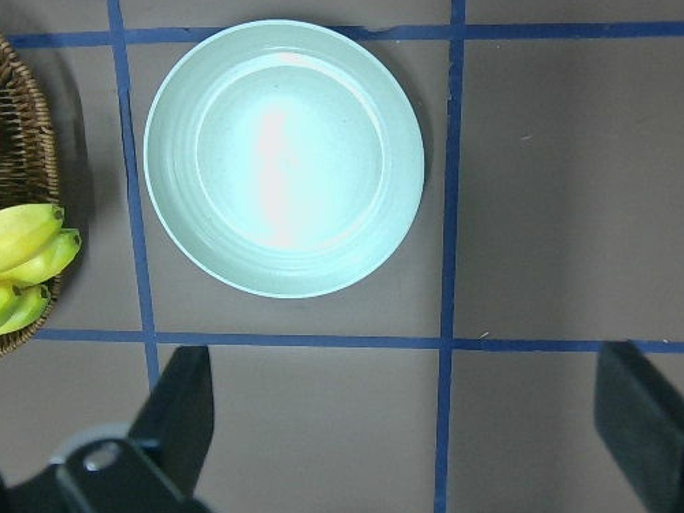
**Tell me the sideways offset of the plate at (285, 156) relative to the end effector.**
71 millimeters to the left.

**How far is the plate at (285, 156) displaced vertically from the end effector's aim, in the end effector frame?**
7 millimeters up.

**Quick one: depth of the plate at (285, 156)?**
463 millimeters.

